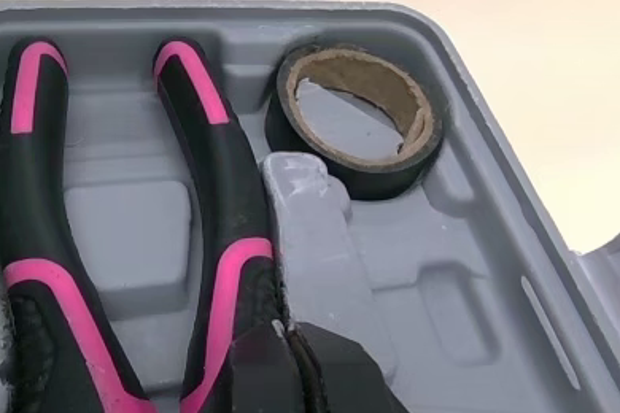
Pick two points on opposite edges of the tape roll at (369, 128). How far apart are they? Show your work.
Real size ~ 4.0 cm
Opposite edges: (276, 73), (430, 164)
Size in pixels = sqrt((430 - 276)**2 + (164 - 73)**2) = 179 px
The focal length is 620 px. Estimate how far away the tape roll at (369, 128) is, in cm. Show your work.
Distance = focal length * real size / size in pixels = 620 * 4.0 / 179 = 13.9 cm
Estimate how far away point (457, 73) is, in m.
0.15
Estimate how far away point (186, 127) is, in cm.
13.3
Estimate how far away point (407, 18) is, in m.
0.15
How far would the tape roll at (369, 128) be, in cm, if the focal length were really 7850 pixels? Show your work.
Distance = focal length * real size / size in pixels = 7850 * 4.0 / 179 = 175.4 cm
